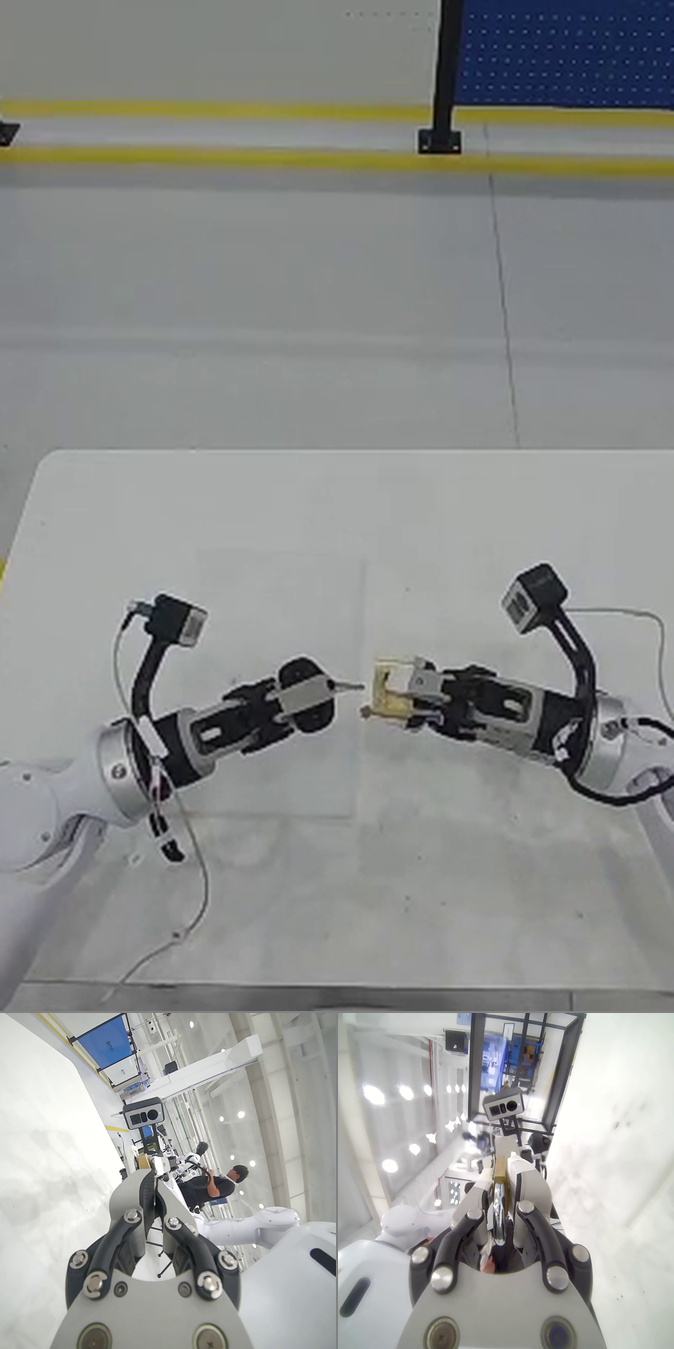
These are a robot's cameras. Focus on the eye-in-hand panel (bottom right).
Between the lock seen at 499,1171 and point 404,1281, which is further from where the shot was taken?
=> point 404,1281
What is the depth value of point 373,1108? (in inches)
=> 138.4 inches
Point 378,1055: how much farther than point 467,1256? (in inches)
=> 130.8 inches
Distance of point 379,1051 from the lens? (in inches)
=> 134.6 inches
